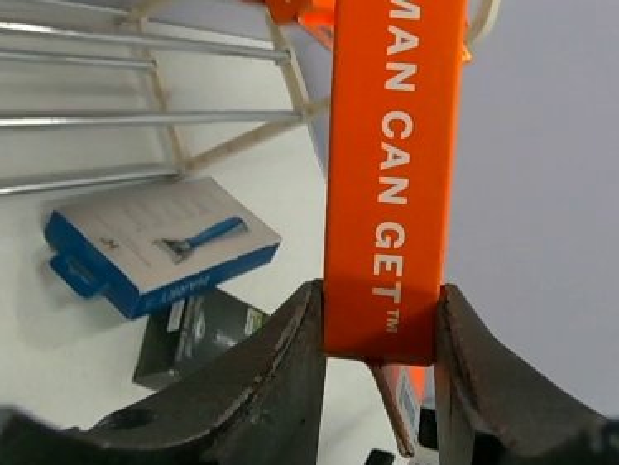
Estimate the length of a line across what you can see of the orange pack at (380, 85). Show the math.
Real size ≈ 2.4 cm
Edges: (332, 83), (456, 89)
Size in the image = √((456 - 332)² + (89 - 83)²) = 124 px
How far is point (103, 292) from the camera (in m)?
0.53
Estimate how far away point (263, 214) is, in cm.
80.9
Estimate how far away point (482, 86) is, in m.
0.88
